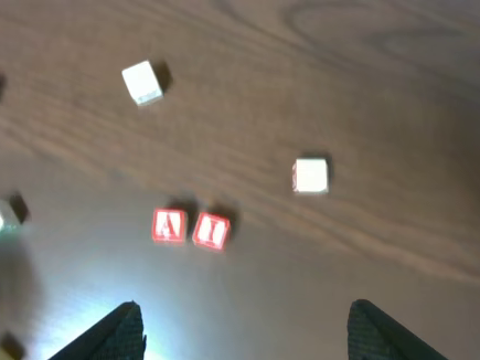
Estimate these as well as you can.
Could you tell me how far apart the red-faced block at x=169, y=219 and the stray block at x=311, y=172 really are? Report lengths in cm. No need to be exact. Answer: 15 cm
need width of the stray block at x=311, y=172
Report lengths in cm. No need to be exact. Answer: 4 cm
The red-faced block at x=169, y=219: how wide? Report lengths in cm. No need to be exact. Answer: 3 cm
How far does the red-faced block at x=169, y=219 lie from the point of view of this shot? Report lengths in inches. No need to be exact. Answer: 14 in
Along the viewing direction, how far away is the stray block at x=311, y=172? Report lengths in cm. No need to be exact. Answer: 36 cm
